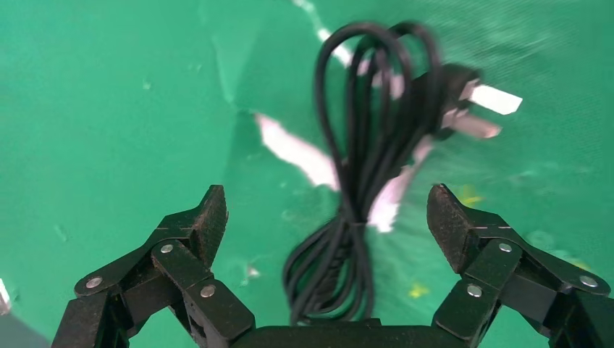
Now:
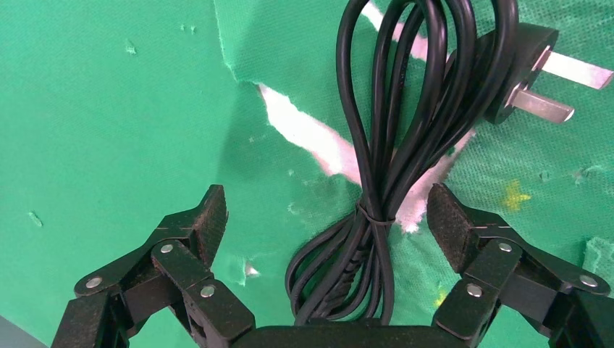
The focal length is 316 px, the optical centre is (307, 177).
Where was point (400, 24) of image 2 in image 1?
[363, 64]
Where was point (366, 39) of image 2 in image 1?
[339, 75]
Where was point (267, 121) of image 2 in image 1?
[262, 142]
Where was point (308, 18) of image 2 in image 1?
[293, 59]
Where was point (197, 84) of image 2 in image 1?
[203, 113]
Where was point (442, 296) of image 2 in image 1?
[417, 287]
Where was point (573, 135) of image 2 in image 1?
[507, 147]
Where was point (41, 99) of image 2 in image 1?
[69, 128]
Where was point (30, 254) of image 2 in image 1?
[53, 265]
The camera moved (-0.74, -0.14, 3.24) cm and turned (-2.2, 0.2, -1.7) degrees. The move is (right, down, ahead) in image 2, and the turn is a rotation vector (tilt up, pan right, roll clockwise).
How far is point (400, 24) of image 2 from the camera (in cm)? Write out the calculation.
Match in image 1: (363, 64)
Lens distortion: small
Corrected for the turn = (363, 64) rotated by (2.2, -0.2, 1.7) degrees = (366, 52)
Disparity in x = 366 - 400 = -34 px
Pixels from centre = 366 - 307 = 59 px
Depth = (focal length * move right - pixels from centre * move ahead) / disparity = (316 * (-0.74) - 59 * 3.24) / (-34) = (-233.84 - 191.16) / (-34) = -425 / (-34) = 12.5 cm
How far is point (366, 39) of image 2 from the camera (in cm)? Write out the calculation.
Match in image 1: (339, 75)
Lens distortion: small
Corrected for the turn = (339, 75) rotated by (2.2, -0.2, 1.7) degrees = (342, 62)
Disparity in x = 342 - 366 = -24 px
Pixels from centre = 342 - 307 = 35 px
Depth = (focal length * move right - pixels from centre * move ahead) / disparity = (316 * (-0.74) - 35 * 3.24) / (-24) = (-233.84 - 113.4) / (-24) = -347.24 / (-24) = 14.5 cm
